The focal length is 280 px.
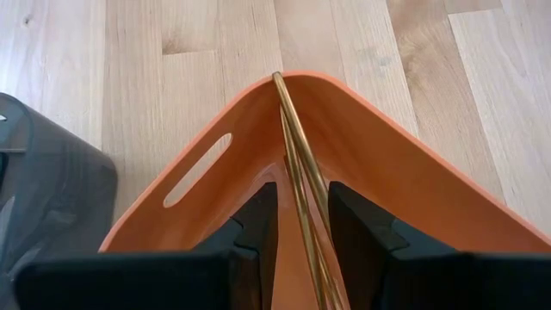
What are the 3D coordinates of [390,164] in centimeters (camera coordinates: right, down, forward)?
(6.1, 0.5, 14.8)

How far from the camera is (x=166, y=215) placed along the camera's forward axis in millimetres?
141

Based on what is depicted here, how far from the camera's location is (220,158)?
0.152m

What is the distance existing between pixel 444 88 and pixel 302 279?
179mm

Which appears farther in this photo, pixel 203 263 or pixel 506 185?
pixel 506 185

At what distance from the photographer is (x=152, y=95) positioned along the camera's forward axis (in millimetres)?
221

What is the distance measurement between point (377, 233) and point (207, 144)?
0.088 meters

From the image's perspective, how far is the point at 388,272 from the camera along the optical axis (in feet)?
0.202

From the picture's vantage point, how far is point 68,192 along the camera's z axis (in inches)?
5.80

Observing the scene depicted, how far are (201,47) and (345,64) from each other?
0.118 metres

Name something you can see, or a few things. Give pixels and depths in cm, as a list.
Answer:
- orange container (413, 172): 13.9 cm

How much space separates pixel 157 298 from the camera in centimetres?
3.7

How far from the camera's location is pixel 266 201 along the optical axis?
3.58 inches

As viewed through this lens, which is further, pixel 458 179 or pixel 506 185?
pixel 506 185

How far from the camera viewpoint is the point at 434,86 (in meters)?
0.218

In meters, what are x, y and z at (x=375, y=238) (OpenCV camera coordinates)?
(0.024, 0.020, 0.067)

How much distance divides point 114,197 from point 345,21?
0.743ft
